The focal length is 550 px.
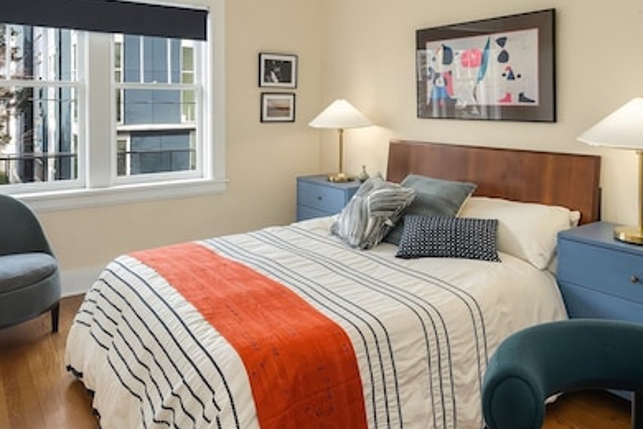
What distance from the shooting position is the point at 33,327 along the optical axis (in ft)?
11.3

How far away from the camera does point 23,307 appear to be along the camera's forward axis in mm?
3018

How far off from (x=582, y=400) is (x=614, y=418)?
17 centimetres

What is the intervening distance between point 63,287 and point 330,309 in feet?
8.50

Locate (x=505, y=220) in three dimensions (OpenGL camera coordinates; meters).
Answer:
(0.96, -0.02, -2.88)

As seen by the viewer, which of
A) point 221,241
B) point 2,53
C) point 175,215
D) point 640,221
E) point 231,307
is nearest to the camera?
point 231,307

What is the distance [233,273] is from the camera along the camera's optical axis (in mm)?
2482

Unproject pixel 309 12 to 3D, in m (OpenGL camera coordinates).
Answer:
(-0.11, 1.79, -4.71)

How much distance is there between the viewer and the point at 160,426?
185cm

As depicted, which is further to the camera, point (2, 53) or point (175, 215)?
point (175, 215)

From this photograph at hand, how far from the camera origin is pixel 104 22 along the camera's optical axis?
12.5 feet

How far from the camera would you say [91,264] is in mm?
4026

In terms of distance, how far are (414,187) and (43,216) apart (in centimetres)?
250

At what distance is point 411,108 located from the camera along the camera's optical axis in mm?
3985

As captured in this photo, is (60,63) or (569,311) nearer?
(569,311)

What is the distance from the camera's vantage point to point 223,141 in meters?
4.41

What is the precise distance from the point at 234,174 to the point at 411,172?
1.48m

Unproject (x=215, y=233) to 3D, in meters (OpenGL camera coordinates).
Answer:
(-0.86, -0.14, -4.52)

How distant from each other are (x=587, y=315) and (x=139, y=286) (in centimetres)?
201

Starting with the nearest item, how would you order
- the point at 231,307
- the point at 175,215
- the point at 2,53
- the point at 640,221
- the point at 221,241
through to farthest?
the point at 231,307, the point at 640,221, the point at 221,241, the point at 2,53, the point at 175,215

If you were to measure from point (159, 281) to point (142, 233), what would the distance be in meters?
1.93

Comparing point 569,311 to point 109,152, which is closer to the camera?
point 569,311

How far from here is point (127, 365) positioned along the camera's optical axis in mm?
2165
